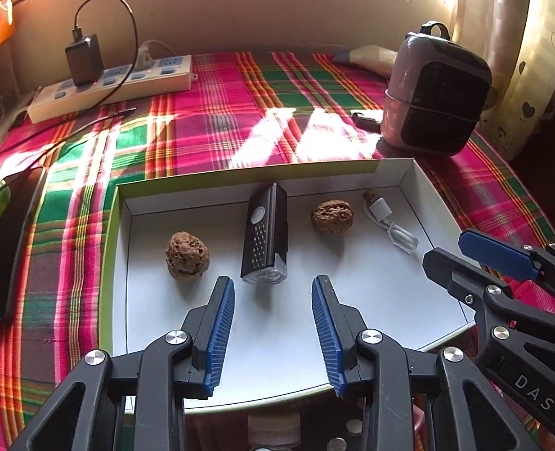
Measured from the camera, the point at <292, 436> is 107 millimeters away.
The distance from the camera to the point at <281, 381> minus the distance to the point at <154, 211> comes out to -55 millimeters.
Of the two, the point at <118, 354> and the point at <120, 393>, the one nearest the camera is the point at <120, 393>.
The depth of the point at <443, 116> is 231 millimeters.
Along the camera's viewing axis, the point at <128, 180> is 218 millimeters out.
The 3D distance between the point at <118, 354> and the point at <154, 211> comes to 110 millimeters.
